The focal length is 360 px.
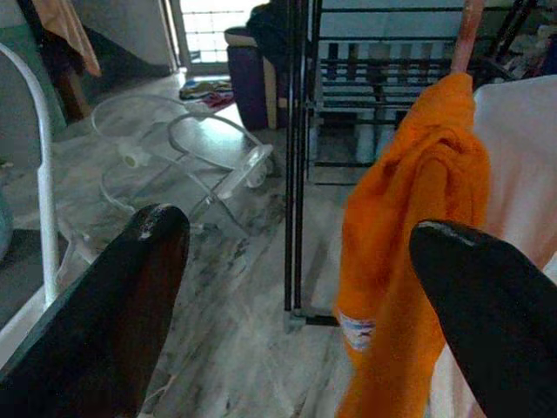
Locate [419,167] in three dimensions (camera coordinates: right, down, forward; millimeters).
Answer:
(71, -20, 179)

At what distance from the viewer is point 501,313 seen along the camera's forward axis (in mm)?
66

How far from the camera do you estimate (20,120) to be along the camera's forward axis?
482 millimetres

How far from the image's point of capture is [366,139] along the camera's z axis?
1410 millimetres

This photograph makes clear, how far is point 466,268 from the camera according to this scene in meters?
0.08

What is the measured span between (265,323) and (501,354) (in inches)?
34.85

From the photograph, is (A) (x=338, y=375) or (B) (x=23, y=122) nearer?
(B) (x=23, y=122)

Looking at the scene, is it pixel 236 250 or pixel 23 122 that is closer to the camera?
pixel 23 122

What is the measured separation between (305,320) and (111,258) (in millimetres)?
853

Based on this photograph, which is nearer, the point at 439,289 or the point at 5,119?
the point at 439,289

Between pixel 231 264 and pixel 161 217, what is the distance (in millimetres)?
1002

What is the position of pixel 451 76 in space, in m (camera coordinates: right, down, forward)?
(0.095, -0.073, 0.195)

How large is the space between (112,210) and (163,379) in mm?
716

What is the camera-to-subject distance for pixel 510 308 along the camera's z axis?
0.06 m

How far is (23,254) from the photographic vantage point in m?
0.58

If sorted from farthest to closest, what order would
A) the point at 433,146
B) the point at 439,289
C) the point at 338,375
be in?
the point at 338,375, the point at 433,146, the point at 439,289

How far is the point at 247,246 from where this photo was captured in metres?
1.13

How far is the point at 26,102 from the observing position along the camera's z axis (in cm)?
47.7

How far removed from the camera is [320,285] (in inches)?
38.98

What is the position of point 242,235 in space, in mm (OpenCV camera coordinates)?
(-123, 88, 1103)

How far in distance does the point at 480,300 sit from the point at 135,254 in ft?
0.23

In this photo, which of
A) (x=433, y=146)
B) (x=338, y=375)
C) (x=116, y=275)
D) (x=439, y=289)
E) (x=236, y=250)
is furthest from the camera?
(x=236, y=250)

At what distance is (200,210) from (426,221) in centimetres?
119.6
